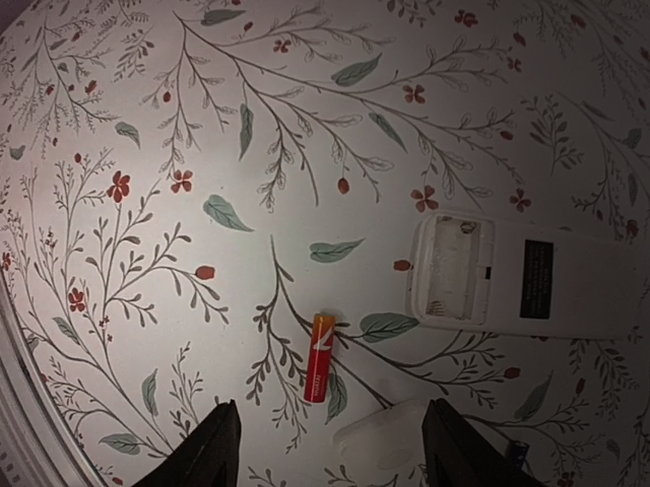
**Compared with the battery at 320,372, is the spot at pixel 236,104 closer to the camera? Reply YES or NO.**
NO

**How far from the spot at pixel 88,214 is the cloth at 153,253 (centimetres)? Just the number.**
6.0

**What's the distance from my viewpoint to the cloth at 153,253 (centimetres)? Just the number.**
17.7

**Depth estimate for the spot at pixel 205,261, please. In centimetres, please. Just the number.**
17.4

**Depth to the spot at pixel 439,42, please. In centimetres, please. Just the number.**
18.4

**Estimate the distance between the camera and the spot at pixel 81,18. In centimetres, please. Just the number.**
22.0

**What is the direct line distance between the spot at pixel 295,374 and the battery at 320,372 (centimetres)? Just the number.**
1.6

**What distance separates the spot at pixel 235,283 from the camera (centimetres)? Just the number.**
17.1

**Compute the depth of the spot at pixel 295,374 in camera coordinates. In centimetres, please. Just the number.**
16.2

